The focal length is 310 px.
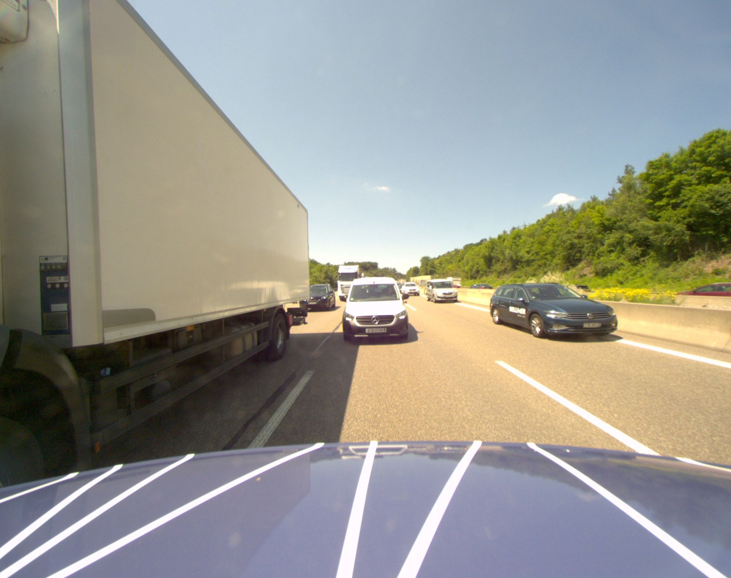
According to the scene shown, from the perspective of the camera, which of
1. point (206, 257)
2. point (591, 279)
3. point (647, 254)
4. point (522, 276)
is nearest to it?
point (206, 257)

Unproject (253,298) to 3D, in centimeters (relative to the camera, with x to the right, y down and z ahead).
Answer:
(-185, 16, 515)

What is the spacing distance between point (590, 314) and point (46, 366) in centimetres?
961

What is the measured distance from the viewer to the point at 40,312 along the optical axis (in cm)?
210

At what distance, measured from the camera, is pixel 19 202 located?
2.13 m

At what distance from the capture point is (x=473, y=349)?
7332mm

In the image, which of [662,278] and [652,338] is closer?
[652,338]

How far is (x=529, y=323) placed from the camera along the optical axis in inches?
326

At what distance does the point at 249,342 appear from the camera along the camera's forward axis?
507cm

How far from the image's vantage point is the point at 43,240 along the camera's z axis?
213cm

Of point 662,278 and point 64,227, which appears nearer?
point 64,227

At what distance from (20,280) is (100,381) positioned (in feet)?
3.38

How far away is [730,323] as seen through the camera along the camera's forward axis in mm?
5702

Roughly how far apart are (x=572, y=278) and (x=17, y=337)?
203 ft

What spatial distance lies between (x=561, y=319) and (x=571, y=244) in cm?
5712

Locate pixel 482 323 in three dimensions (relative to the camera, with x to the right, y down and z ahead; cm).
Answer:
(464, 134, 1189)

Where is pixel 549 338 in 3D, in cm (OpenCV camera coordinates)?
(516, 139, 839)

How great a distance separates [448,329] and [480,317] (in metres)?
3.69

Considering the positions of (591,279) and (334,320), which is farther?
(591,279)

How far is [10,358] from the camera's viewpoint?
79.9 inches

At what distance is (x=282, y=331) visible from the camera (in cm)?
687

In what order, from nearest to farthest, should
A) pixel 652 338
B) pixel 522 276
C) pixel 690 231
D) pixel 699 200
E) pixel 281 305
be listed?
pixel 281 305 → pixel 652 338 → pixel 699 200 → pixel 690 231 → pixel 522 276

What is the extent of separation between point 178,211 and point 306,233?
20.3ft
